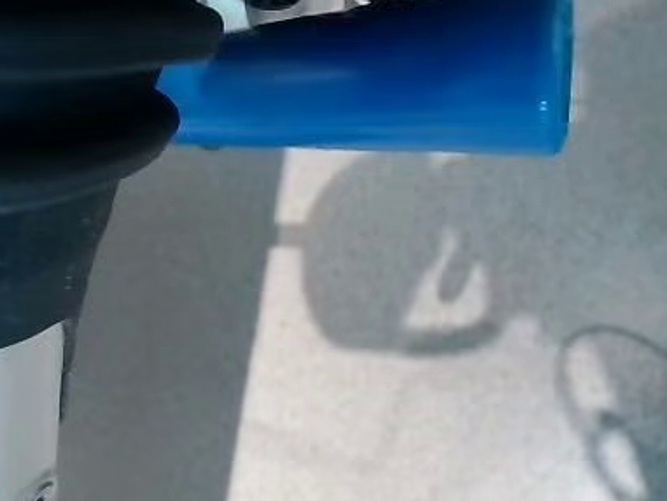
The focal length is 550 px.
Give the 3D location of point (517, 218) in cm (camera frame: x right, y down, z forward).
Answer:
(13.5, -2.4, 41.4)

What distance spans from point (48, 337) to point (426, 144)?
0.081 meters

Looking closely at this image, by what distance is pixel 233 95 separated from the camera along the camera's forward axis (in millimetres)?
121

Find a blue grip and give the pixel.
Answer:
[384, 79]

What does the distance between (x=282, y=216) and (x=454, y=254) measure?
14.4 cm

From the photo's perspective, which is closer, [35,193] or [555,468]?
[35,193]

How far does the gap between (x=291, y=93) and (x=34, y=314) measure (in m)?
0.067

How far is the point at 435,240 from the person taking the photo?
427mm

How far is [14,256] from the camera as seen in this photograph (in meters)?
0.062

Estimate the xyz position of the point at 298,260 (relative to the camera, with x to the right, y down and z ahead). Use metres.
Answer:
(-0.029, 0.008, 0.452)

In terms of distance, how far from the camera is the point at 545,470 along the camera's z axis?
39.3cm

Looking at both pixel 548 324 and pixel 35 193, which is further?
pixel 548 324

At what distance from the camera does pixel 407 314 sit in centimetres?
42.4

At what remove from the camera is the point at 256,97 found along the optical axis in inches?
4.67

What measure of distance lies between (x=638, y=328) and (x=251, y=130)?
1.153ft

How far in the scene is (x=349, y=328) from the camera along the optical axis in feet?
1.420

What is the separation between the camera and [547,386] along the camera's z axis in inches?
15.66
